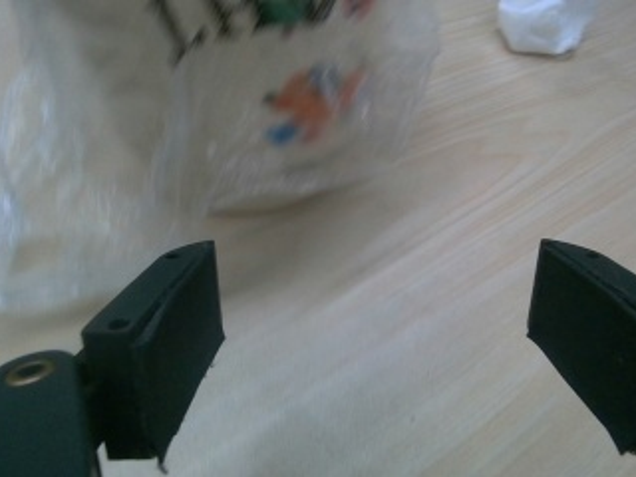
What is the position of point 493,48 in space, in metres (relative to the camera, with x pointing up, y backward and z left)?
(0.135, -0.300, -0.125)

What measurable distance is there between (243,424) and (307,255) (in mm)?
75

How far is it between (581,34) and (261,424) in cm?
32.1

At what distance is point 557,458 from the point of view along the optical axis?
0.15 meters

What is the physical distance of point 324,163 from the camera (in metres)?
0.20

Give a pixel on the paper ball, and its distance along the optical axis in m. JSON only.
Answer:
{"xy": [543, 22], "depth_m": 0.282}

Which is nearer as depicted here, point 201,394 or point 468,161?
point 201,394

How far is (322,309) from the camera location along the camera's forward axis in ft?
0.59

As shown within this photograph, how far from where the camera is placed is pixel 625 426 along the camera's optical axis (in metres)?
0.07

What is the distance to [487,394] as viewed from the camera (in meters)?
0.16

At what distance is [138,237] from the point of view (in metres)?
0.20

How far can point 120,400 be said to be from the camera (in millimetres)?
66

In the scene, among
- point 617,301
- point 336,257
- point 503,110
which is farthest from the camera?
point 503,110

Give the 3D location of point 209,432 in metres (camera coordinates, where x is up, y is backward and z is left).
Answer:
(-0.068, -0.153, 0.038)

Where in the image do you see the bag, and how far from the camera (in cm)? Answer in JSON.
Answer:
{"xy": [22, 217], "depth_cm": 20.5}

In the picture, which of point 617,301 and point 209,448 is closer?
point 617,301

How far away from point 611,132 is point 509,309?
150 mm

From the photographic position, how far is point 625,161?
0.24 metres

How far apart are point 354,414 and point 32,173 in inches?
7.64
